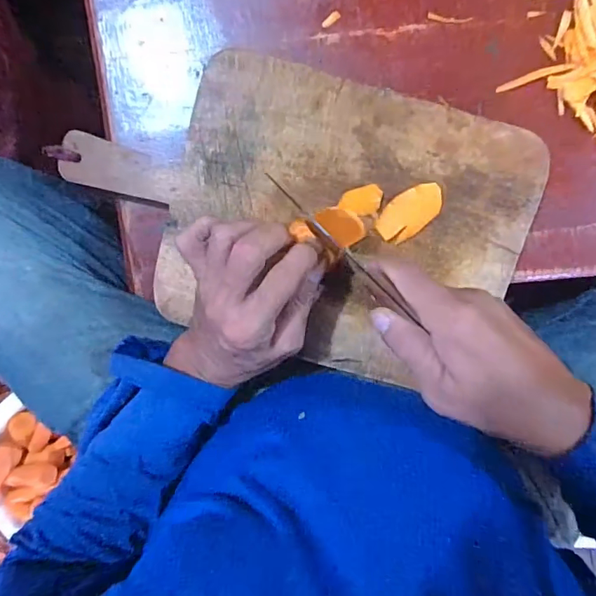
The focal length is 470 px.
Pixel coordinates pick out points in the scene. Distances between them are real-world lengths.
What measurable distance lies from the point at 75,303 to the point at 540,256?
0.41 m

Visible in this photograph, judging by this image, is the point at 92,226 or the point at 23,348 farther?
the point at 92,226

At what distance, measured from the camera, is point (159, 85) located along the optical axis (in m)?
0.40

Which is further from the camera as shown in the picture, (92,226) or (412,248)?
(92,226)

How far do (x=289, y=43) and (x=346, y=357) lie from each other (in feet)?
0.90

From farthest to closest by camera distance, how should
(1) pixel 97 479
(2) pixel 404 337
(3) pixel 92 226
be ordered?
(3) pixel 92 226, (1) pixel 97 479, (2) pixel 404 337

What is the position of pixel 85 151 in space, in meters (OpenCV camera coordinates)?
(-0.179, -0.123, 0.395)

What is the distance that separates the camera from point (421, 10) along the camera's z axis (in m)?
0.39

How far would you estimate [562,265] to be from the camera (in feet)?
1.39

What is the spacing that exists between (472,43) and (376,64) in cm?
8.1

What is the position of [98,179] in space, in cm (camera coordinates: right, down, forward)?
(-16.7, -9.9, 39.1)

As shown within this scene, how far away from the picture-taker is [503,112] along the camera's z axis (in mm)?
404

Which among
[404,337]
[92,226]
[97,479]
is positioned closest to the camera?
[404,337]

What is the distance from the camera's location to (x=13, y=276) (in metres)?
0.38

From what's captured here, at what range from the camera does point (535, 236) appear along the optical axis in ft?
1.38

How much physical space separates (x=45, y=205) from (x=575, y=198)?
47.1 cm

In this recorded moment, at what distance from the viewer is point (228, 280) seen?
12.06 inches

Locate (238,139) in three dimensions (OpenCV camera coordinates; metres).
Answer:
(-0.048, -0.129, 0.383)

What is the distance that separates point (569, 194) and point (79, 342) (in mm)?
443

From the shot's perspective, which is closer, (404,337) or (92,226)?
(404,337)

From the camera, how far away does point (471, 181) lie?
0.39 meters

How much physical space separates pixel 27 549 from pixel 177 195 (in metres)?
0.29

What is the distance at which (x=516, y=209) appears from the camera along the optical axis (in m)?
0.39
